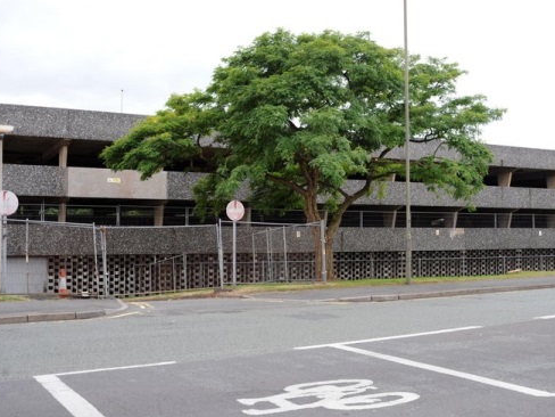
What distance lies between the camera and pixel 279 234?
1097 inches

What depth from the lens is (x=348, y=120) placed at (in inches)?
829

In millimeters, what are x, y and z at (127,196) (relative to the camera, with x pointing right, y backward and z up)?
(-6367, -28296, 508)

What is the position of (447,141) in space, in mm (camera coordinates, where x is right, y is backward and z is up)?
(6052, -23495, 2368)

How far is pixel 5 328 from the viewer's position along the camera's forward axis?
1186cm

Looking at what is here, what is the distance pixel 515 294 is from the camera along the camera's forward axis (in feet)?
64.8

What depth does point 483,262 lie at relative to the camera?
126 feet

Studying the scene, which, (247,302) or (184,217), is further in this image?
(184,217)

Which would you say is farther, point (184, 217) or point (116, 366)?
point (184, 217)

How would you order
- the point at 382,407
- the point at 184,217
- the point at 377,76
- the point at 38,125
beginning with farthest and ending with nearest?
1. the point at 184,217
2. the point at 38,125
3. the point at 377,76
4. the point at 382,407

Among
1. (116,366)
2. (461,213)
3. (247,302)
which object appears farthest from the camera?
(461,213)

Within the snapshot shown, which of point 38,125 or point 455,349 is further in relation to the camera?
point 38,125

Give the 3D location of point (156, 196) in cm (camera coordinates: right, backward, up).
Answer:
(-528, -2898, 52)

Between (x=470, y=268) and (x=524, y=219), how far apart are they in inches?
262

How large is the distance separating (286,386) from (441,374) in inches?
75.3

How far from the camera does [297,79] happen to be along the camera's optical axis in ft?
67.0

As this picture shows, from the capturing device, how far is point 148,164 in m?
22.5

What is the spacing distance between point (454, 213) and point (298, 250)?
13195mm

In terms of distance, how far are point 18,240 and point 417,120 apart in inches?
614

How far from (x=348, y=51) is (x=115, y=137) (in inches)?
443

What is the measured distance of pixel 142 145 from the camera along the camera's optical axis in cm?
2300

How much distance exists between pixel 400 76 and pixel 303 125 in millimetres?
4062

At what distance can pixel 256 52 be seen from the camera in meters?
21.7
